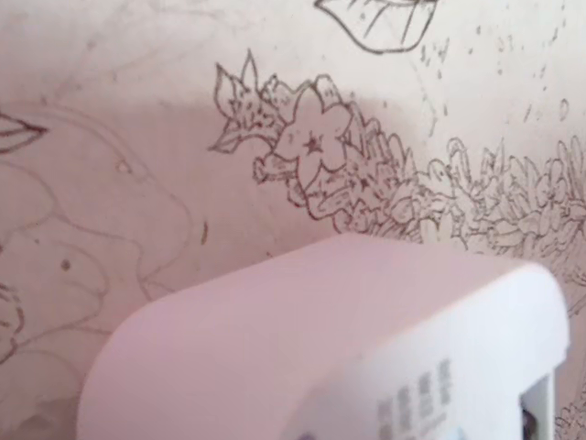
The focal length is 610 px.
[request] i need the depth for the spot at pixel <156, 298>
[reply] The camera is 10.6 cm from the spot at pixel <156, 298>.
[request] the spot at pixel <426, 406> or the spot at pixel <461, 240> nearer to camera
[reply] I'd say the spot at pixel <426, 406>.
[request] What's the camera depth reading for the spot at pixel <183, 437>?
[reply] Close to 7.2 cm.
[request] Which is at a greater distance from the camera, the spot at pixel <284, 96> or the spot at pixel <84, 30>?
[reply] the spot at pixel <284, 96>
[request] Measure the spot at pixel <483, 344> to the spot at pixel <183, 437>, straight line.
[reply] Best guess: 4.5 cm.
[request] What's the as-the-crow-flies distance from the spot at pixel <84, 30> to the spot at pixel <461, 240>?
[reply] That's roughly 11.3 cm.
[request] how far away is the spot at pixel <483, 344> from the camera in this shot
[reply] Roughly 8.9 cm.
